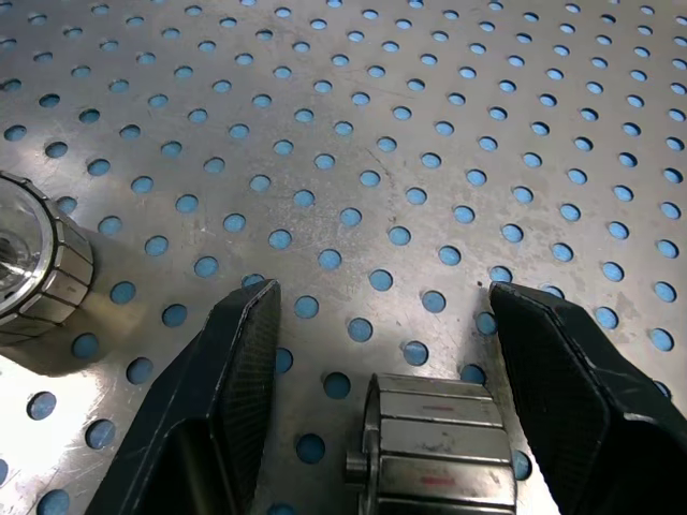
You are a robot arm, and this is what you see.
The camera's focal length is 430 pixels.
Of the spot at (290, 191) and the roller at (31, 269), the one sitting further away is the spot at (290, 191).
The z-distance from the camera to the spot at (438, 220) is 12.3cm.
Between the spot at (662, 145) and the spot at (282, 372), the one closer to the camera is the spot at (282, 372).
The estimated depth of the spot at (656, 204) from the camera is 13.2cm.
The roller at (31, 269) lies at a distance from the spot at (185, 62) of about 9.1cm.
